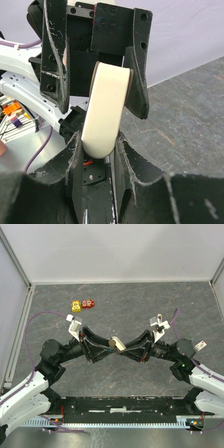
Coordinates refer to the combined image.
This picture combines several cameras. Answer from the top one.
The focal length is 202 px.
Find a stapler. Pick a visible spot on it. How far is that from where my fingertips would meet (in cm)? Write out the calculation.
Where the fingertips would meet: at (100, 135), depth ≈ 15.0 cm
Stapler: at (106, 110), depth ≈ 12.8 cm
Ahead = object depth - fingertip depth = 12.8 - 15.0 = -2.2 cm
Right of the fingertips ≈ 0.4 cm
Down from the fingertips ≈ -1.9 cm
Distance = √(ahead² + right² + down²) = √((-2.2)² + 0.4² + (-1.9)²) = 2.9 cm
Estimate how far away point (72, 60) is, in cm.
21.7
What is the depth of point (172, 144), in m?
0.483
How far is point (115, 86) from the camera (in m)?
0.130
